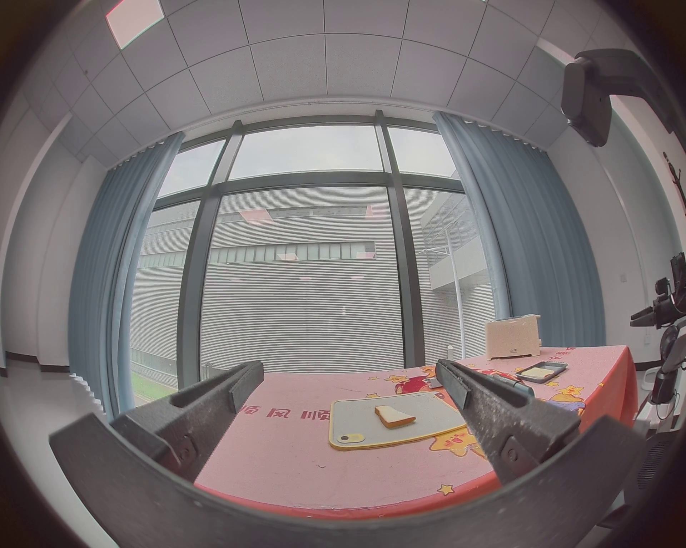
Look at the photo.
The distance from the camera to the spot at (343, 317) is one thousand ninety-seven millimetres.
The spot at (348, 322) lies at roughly one thousand eighty-nine millimetres from the camera.
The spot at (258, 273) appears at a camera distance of one thousand one hundred sixty-three millimetres.
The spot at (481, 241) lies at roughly one thousand one hundred forty-four millimetres from the camera.
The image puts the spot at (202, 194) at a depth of one thousand one hundred sixty-nine millimetres.
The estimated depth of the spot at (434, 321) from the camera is one thousand eighty-five millimetres.
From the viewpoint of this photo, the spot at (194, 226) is one thousand one hundred five millimetres away.
